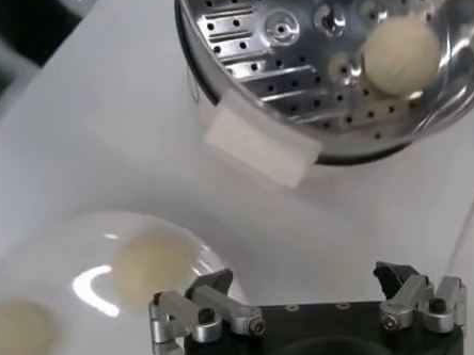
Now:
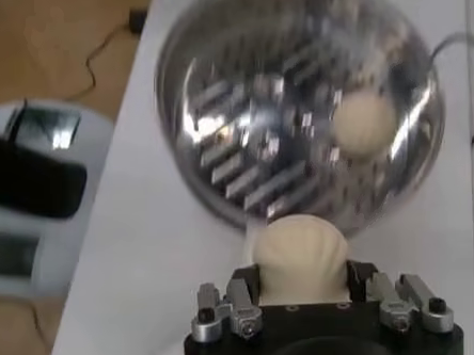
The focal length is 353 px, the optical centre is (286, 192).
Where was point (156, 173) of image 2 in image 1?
[153, 34]
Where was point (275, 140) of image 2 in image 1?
[294, 30]
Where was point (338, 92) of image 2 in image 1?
[383, 13]
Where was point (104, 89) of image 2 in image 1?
out of view
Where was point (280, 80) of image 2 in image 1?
out of view
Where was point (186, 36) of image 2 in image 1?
out of view
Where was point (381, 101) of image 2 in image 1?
[431, 34]
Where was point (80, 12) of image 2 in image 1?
out of view
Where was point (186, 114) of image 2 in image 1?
out of view
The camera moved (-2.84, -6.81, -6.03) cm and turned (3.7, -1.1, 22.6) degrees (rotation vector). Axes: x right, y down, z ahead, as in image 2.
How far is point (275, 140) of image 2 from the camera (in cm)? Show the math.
Same point in image 1: (294, 30)
Lens distortion: small
With the camera's turn undone = (294, 30) rotated by (-3.7, 1.1, -22.6) degrees = (244, 64)
Shift in y = 64 - 140 = -76 px
Pixels from centre = 64 - 192 = -128 px
Depth = (focal length × move down - pixels from centre × move ahead) / shift = (353 × (-6.81) - (-128) × (-6.03)) / (-76) = (-2403.93 - 771.84) / (-76) = -3175.77 / (-76) = 41.8 cm
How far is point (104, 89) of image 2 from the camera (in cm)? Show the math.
Same point in image 1: out of view, so can't triangulate
Estimated depth ≈ 133.2 cm
